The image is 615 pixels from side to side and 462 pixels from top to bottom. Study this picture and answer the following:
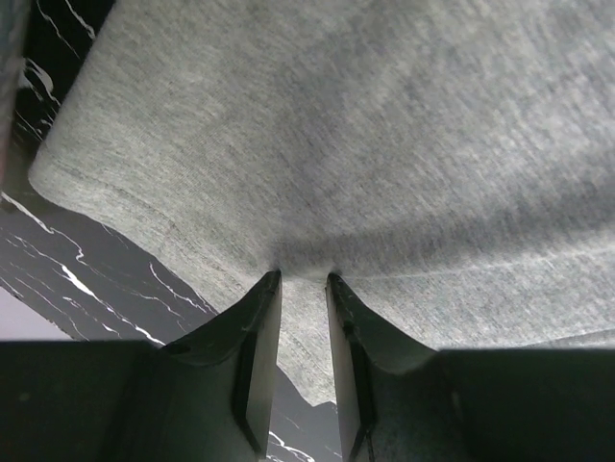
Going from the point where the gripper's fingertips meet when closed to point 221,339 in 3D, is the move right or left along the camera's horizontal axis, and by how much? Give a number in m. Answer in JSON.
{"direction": "left", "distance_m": 0.017}

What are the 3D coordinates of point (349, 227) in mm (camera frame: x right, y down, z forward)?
(13, -2, 124)

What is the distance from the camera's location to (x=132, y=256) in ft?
0.645

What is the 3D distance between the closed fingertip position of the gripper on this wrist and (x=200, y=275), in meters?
0.053

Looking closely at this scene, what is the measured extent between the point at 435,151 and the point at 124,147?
10.4 centimetres

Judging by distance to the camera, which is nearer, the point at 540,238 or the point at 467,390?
the point at 467,390

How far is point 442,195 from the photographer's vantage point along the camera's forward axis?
10.5 centimetres

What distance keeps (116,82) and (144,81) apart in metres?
0.010

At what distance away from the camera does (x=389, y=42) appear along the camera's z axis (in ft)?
0.285

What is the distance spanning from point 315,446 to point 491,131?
0.280 meters

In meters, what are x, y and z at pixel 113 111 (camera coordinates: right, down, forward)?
(-0.064, -0.041, 0.122)

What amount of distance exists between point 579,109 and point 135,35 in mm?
114

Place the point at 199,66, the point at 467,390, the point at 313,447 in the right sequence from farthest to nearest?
the point at 313,447 > the point at 199,66 > the point at 467,390

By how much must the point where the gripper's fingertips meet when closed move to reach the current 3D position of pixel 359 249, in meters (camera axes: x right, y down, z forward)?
(0.019, -0.014, -0.021)

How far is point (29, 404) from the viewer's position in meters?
0.030

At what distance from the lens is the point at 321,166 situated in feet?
0.380

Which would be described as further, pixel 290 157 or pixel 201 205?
pixel 201 205

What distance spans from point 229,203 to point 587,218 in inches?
4.33

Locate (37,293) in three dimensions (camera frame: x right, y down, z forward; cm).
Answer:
(-20.7, 4.5, 28.3)

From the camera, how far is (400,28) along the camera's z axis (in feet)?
0.275

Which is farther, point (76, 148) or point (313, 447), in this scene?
point (313, 447)

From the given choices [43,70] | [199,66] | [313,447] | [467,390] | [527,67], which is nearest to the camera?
[467,390]

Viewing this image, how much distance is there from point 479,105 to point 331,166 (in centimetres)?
4.4

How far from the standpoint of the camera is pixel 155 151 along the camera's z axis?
0.130 m

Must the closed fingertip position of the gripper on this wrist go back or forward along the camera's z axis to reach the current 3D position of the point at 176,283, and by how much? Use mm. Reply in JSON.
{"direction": "forward", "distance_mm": 49}

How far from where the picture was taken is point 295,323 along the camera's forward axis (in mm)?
172

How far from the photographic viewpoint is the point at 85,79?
0.117m
